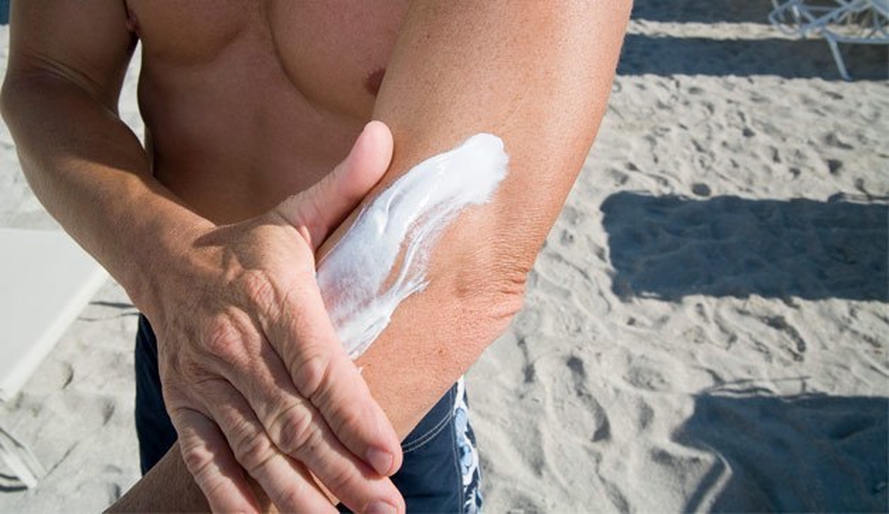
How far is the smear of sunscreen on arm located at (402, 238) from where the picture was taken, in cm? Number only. 54.6
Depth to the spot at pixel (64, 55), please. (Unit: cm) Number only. 67.4
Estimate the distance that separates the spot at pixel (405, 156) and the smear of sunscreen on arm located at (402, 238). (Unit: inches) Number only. 1.7
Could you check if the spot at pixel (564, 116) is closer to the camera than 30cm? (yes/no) no
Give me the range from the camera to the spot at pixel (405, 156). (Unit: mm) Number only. 547
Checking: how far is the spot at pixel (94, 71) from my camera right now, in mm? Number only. 694
